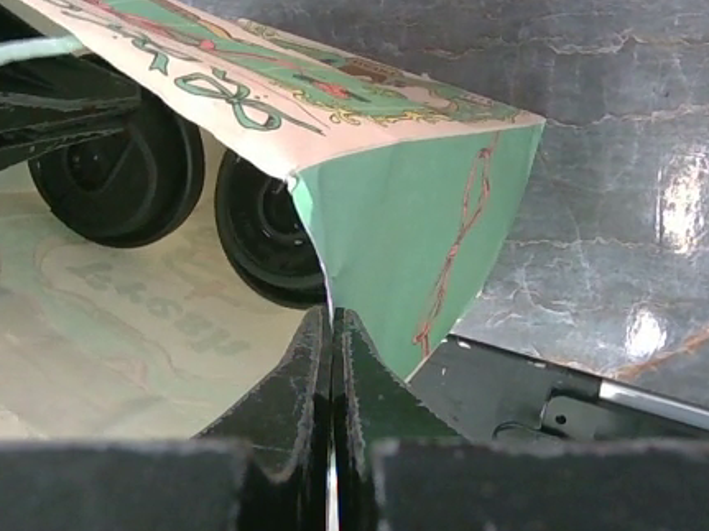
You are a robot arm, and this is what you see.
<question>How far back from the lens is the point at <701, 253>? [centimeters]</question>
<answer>About 34.2 cm</answer>
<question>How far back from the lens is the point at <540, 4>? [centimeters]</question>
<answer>About 34.5 cm</answer>
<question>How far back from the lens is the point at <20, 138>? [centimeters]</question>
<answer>About 21.6 cm</answer>
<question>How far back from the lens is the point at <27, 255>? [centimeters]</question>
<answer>About 26.6 cm</answer>
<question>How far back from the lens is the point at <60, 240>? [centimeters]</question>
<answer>About 28.2 cm</answer>
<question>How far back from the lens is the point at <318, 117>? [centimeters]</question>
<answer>About 14.3 cm</answer>
